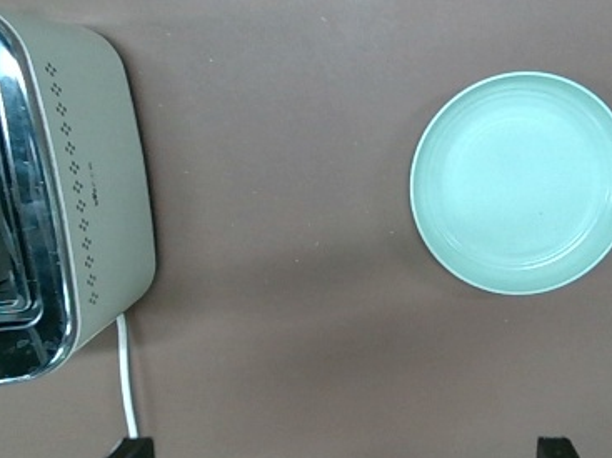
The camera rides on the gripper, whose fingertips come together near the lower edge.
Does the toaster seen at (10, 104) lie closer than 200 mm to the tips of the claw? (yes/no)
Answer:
no
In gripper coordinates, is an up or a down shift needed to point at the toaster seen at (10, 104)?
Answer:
up
